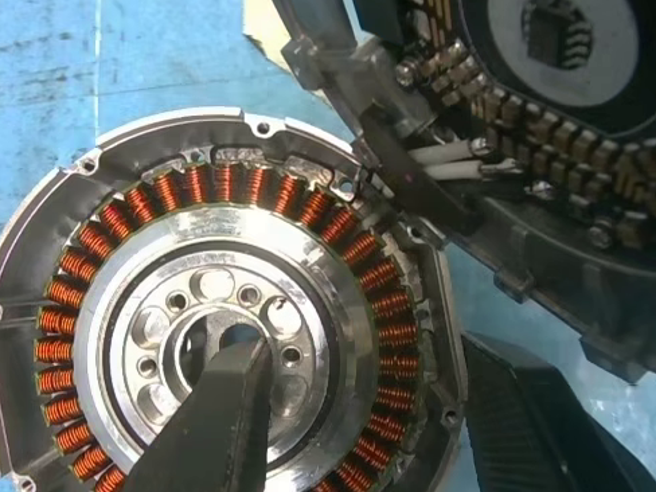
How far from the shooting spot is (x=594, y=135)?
0.068 meters

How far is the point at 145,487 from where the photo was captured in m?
0.061

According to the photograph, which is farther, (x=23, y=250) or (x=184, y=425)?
(x=23, y=250)

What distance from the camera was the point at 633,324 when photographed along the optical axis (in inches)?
2.76

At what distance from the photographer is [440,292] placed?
10.7cm

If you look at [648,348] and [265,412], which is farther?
[265,412]

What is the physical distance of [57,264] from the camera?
0.118 meters

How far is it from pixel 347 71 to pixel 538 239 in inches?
1.59

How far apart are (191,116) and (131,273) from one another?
3.6 cm

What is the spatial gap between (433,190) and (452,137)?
11 mm

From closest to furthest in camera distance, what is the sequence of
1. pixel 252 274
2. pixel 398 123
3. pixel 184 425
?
pixel 184 425, pixel 398 123, pixel 252 274

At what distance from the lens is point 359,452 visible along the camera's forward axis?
110mm

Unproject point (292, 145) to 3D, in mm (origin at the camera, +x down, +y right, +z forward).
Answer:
(-21, -8, 113)

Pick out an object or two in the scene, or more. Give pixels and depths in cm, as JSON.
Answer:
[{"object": "motor housing", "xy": [171, 287], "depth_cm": 11.2}]

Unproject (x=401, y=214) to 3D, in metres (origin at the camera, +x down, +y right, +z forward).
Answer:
(-0.006, 0.015, 0.108)

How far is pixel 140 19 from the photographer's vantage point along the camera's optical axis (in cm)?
15.7

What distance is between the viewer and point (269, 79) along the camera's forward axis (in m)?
0.146

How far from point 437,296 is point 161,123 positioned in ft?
0.219
